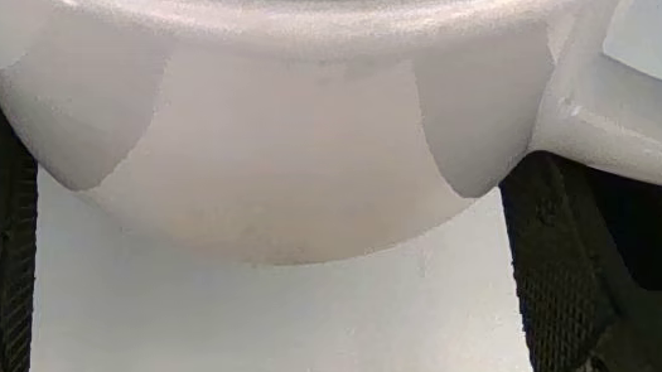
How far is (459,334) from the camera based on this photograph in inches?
6.44

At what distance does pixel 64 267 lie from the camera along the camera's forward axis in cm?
16.1

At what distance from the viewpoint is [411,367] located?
0.526 ft

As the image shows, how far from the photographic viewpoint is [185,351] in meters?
0.157

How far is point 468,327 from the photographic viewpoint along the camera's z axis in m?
0.164

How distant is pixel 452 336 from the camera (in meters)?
0.163

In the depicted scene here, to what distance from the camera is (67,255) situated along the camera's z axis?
0.532ft

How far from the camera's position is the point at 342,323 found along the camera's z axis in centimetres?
16.2

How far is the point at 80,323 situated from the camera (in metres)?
0.157
